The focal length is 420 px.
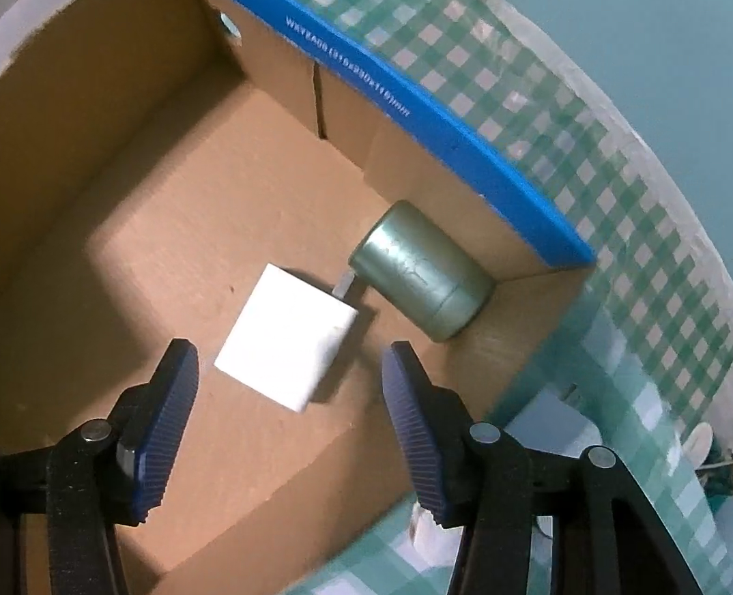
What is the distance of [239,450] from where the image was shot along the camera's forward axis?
0.223 m

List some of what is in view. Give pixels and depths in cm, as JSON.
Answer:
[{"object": "small white box", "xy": [286, 342], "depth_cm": 20.1}, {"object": "green-and-white checked cloth", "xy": [511, 76], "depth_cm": 60.2}, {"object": "green metal can", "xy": [419, 271], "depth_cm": 19.3}]

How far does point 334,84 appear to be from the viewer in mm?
154

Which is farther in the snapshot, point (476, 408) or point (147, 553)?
point (147, 553)

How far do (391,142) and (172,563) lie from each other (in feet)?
0.921

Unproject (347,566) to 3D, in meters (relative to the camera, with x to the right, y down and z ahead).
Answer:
(-0.004, 0.171, 0.228)

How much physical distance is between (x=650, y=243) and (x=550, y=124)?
10.84 inches

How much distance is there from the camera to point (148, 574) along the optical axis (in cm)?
21.2

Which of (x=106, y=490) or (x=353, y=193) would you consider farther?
(x=353, y=193)

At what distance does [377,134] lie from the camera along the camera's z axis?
172 millimetres

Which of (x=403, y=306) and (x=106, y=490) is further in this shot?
(x=403, y=306)

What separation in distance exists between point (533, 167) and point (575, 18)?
0.257m

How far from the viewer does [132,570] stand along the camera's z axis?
211 millimetres

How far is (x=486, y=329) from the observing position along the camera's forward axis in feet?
0.588

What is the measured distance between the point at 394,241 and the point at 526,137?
0.521 metres

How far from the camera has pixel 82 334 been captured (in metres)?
0.214

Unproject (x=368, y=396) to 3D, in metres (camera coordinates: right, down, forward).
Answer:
(0.002, 0.055, 0.231)

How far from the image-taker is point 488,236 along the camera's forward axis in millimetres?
172
